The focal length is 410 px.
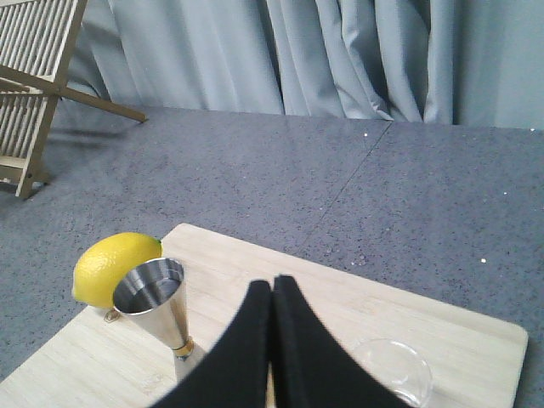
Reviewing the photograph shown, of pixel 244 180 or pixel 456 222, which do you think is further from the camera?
pixel 244 180

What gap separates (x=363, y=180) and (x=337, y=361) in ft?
1.56

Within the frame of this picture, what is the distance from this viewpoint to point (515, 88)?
1.818ft

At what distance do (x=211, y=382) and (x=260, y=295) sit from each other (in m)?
0.03

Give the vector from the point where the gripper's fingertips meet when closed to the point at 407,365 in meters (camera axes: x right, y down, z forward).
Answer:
(0.079, 0.071, 0.136)

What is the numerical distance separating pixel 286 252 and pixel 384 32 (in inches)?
12.93

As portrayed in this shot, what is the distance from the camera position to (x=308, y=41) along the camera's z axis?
0.64 meters

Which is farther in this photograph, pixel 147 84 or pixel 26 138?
pixel 147 84

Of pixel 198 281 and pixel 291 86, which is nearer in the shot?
pixel 198 281

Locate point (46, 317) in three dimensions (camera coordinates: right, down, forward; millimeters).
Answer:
(-250, 134, 459)

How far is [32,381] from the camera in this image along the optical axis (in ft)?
1.22

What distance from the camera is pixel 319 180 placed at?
1.831 feet

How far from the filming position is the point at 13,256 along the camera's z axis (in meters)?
0.57

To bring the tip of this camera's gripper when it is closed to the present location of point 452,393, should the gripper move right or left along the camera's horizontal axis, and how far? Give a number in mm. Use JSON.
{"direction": "right", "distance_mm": 119}

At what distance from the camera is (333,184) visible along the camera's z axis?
1.783 ft

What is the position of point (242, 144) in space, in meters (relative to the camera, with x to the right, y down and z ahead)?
(-0.054, -0.084, 0.694)

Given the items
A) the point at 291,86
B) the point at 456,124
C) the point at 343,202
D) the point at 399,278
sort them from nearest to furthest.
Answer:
the point at 399,278 → the point at 343,202 → the point at 456,124 → the point at 291,86

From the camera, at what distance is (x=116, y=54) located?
892 mm

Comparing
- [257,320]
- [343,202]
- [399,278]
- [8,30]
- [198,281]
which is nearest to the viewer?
[257,320]

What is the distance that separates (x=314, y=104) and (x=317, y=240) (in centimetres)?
31.6

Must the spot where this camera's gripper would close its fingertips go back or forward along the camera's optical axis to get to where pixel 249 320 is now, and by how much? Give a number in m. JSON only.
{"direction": "back", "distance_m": 0.028}

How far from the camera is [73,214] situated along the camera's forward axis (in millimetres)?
629

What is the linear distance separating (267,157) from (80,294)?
33.6cm

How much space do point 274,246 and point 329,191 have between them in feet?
0.38

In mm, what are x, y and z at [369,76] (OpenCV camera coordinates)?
(139, -175, 617)

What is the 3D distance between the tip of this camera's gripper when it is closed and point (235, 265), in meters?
0.32

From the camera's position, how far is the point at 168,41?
2.617 feet
